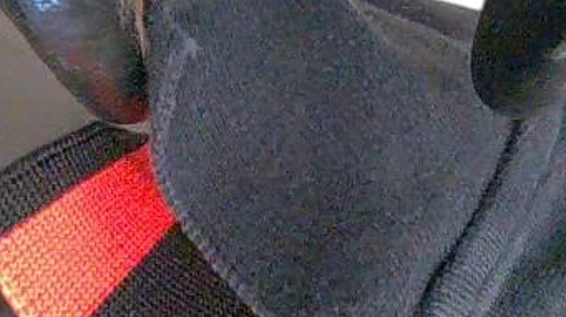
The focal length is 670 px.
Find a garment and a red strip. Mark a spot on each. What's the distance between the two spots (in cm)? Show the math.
Garment: at (412, 314), depth ≈ 8.8 cm
Red strip: at (58, 264), depth ≈ 8.5 cm
Offset in the image plane ≈ 4.6 cm
Depth offset = 8.8 − 8.5 = 0.3 cm
Distance = √(offset in the image plane² + depth offset²) = √(4.6² + 0.3²) = 4.6 cm
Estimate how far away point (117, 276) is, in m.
0.086
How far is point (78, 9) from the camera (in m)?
0.070
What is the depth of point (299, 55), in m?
0.096
